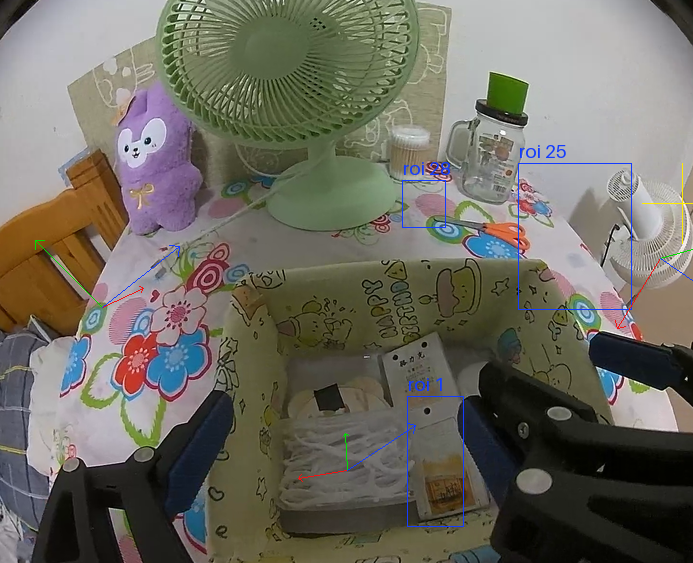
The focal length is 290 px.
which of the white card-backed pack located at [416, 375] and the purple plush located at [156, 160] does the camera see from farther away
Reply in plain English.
The more distant is the purple plush.

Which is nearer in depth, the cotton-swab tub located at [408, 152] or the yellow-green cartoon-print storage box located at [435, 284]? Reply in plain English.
The nearer one is the yellow-green cartoon-print storage box.

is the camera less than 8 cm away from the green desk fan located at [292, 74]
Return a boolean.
False

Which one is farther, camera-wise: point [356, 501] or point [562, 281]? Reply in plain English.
Farther: point [562, 281]

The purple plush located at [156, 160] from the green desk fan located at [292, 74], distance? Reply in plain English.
Close to 24 cm.

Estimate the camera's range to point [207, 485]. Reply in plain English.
Roughly 8 cm.

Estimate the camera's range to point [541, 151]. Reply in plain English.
The camera is 47 cm from point [541, 151].

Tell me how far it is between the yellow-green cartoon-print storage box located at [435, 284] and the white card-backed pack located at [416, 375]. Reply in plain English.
Roughly 6 cm in a straight line.

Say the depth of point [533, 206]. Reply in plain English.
About 38 cm from the camera.

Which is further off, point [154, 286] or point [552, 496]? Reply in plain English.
Point [154, 286] is more distant.

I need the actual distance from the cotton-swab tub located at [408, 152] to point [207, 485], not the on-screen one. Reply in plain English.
About 42 cm apart.

